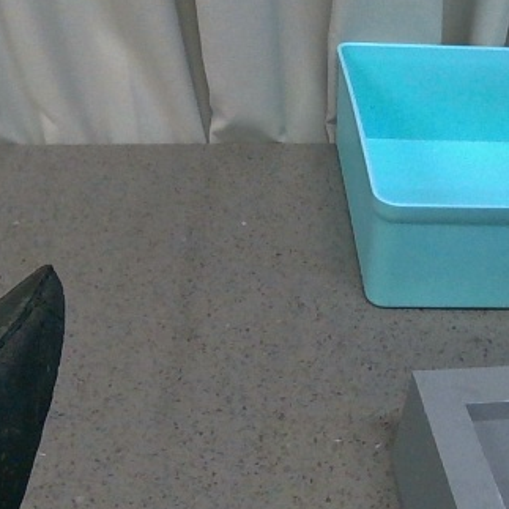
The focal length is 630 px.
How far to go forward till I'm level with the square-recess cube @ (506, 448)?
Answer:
Close to 10.8 cm.
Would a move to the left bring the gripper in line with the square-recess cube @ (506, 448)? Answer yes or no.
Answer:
no
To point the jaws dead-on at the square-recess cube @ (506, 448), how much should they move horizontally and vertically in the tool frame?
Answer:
Move 10.6 cm to the right and 19.4 cm down.
